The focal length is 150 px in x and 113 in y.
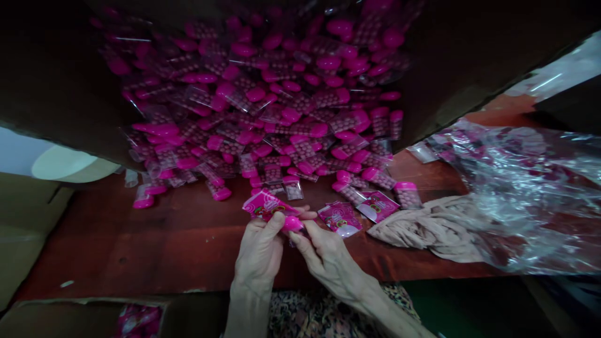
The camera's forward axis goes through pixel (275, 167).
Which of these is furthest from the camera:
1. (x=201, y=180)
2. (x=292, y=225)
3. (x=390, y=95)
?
(x=201, y=180)

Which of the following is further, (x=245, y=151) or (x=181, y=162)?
(x=245, y=151)

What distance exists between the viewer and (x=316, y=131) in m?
0.275

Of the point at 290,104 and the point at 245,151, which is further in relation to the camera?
the point at 245,151

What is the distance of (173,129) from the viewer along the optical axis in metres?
0.264

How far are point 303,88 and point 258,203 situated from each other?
1.059 ft

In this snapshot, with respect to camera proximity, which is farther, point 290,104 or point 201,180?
point 201,180

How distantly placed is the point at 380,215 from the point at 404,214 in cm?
4.2

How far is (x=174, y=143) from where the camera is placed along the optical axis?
273 mm

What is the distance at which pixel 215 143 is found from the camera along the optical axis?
0.286 m

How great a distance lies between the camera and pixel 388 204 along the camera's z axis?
0.290 m

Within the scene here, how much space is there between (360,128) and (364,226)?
0.251 meters

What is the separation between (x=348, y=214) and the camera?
0.287 metres

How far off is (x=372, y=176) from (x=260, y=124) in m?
0.273

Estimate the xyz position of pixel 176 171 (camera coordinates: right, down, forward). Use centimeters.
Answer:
(-23.2, 1.1, 34.7)

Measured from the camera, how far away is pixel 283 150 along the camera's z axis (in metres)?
0.327

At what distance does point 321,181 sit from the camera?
0.328 m

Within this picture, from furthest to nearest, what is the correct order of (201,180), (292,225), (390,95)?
(201,180), (390,95), (292,225)

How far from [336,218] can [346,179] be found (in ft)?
0.333

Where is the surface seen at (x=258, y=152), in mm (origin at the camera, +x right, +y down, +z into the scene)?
(-36, -45, 320)

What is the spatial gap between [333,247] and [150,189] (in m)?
0.383

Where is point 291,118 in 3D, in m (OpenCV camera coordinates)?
(0.031, -0.131, 0.295)

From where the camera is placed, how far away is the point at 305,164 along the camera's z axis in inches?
12.15
